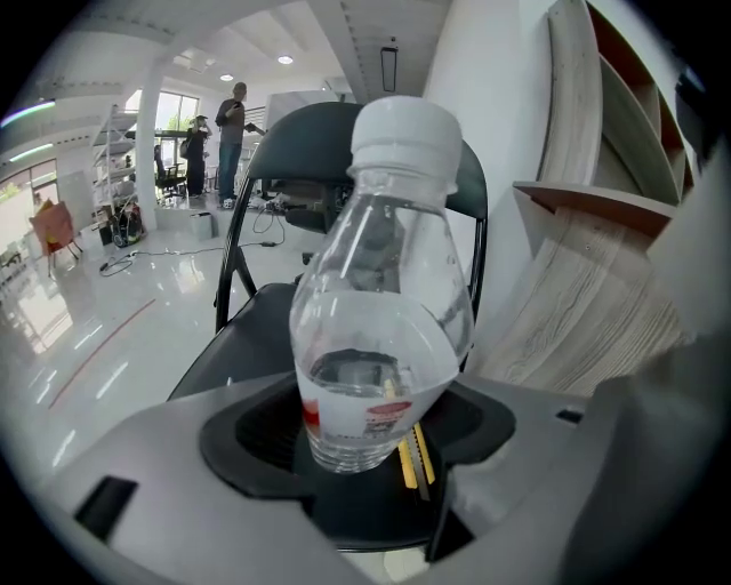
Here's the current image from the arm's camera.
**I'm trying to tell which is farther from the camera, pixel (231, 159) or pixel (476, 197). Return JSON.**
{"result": "pixel (231, 159)"}

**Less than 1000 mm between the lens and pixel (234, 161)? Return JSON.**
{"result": false}

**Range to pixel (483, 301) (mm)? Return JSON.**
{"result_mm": 349}

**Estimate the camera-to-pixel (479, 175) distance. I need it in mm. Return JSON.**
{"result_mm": 243}

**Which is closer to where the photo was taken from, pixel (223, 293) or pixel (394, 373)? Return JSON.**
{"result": "pixel (394, 373)"}

